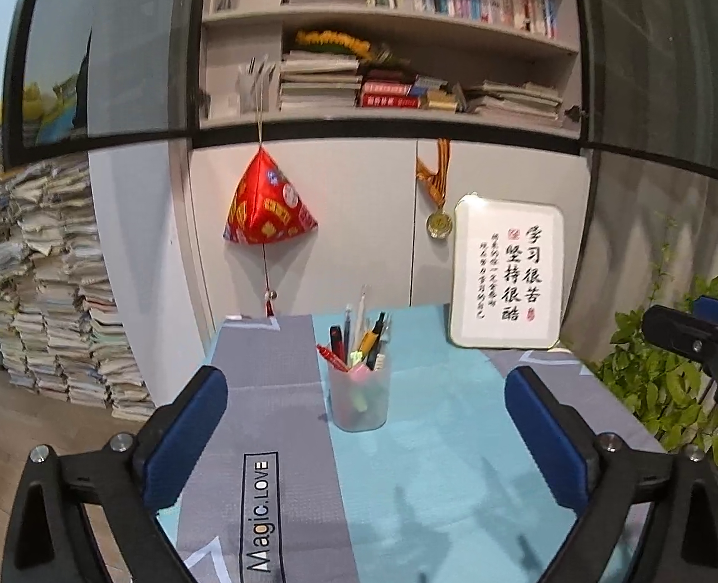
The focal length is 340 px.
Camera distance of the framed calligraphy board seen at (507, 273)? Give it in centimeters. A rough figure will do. I'd say 51 cm.
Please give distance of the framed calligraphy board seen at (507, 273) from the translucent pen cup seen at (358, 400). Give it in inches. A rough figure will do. approx 12 in
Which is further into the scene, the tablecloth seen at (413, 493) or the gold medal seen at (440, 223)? That would be the gold medal.
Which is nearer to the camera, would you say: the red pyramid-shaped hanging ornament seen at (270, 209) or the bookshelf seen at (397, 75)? Going with the red pyramid-shaped hanging ornament.
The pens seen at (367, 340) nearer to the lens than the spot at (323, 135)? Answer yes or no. yes
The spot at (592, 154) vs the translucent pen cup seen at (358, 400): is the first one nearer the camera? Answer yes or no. no
